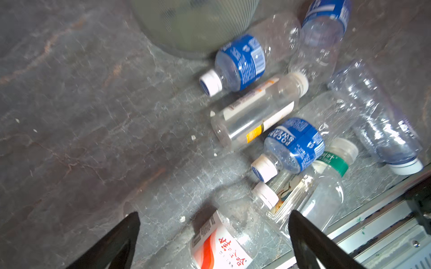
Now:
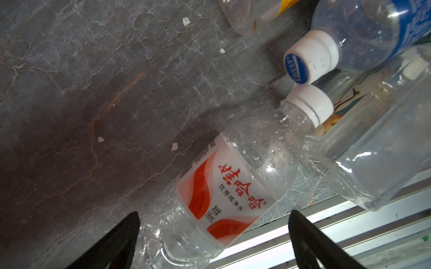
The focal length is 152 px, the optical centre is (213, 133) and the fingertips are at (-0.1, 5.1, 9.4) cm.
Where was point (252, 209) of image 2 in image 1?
[238, 265]
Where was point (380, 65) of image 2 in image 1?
[298, 173]
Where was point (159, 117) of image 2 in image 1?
[173, 198]
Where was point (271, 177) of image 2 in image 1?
[248, 243]
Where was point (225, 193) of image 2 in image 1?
[223, 256]
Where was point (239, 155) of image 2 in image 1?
[230, 231]
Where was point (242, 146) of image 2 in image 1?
[231, 224]
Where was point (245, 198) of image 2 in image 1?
[234, 259]
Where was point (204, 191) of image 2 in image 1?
[210, 256]
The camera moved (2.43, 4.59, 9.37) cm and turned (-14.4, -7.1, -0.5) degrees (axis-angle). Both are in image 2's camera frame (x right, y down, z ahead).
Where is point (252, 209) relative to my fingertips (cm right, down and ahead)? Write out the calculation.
Match in image 1: (238, 265)
Lens distortion: small
With the camera's turn undone = (238, 265) rotated by (14.4, 7.1, 0.5) degrees = (251, 212)
Disparity in y = 212 - 209 = 3 px, too small to triangulate
Depth ≈ 9.8 cm
Right of the camera ≈ 2.5 cm
Down from the camera ≈ 4.6 cm
Offset = (right, down, depth) - fingertips = (2.5, 4.6, 9.8) - (-0.1, 5.1, 9.4) = (2.6, -0.5, 0.4) cm
Between the fingers? maybe
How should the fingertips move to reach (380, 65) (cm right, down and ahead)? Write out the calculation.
Match in image 1: (298, 173)
Lens distortion: small, but non-square pixels can throw off triangulation
Depth ≈ 11.5 cm
Right of the camera ≈ 12.7 cm
Down from the camera ≈ -4.8 cm
Offset = (right, down, depth) - fingertips = (12.7, -4.8, 11.5) - (-0.1, 5.1, 9.4) = (12.8, -9.9, 2.1) cm
Between the fingers? no
